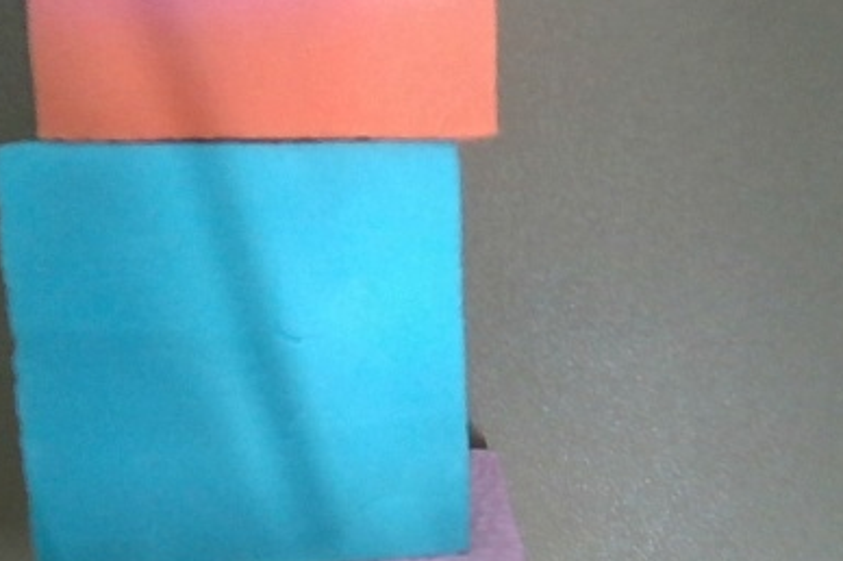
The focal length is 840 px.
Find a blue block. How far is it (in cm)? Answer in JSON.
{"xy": [240, 322], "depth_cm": 11.2}
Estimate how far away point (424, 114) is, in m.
0.110
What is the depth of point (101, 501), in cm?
11.3
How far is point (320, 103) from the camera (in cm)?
10.9
